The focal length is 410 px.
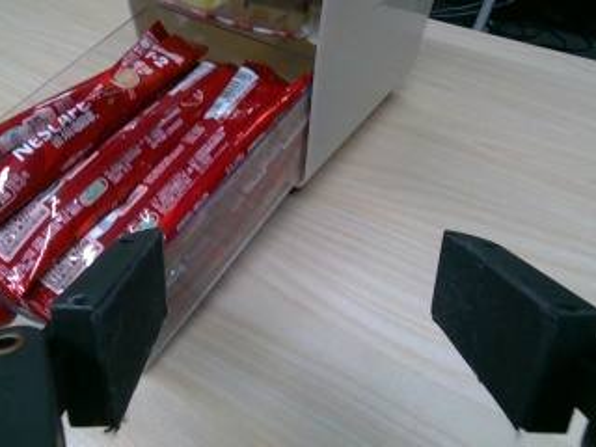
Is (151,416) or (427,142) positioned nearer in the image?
(151,416)

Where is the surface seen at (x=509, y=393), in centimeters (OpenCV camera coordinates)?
(3.9, 3.1, 7.8)

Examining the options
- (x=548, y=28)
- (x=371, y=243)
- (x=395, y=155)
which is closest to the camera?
(x=371, y=243)

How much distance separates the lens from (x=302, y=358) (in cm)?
19.1

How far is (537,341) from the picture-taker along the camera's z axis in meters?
0.071

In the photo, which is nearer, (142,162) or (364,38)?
(142,162)

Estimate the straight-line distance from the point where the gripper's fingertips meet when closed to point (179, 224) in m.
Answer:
0.058

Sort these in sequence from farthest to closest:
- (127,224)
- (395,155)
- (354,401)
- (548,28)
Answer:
(548,28) → (395,155) → (354,401) → (127,224)

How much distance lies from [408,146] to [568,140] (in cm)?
11.6

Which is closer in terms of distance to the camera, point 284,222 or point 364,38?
point 364,38

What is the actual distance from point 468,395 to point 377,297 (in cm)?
5.9

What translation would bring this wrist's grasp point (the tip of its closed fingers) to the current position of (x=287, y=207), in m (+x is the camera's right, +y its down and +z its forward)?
(-0.005, -0.018, 0.136)

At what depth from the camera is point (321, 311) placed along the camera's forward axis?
207mm

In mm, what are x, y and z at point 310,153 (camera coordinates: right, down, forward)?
(6, -37, 217)

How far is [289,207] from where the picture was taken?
24.9 centimetres

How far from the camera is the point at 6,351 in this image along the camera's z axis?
2.20 inches

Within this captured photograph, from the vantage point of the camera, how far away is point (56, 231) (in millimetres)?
145

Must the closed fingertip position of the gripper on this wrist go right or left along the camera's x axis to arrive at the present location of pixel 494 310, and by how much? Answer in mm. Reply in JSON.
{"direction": "right", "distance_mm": 40}

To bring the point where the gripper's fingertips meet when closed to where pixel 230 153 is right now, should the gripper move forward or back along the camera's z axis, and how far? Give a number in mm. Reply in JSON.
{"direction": "forward", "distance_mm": 54}

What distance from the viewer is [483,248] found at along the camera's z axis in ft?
0.296

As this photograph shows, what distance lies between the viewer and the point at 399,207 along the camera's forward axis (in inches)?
10.04

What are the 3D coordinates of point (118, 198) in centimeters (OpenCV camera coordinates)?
(-7.6, -1.1, 16.3)

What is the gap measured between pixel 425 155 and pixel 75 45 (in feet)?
1.059

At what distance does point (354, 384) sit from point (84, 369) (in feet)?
0.478

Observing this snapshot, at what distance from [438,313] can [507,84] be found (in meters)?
0.313

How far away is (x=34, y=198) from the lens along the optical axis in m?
0.171

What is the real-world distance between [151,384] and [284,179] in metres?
0.118
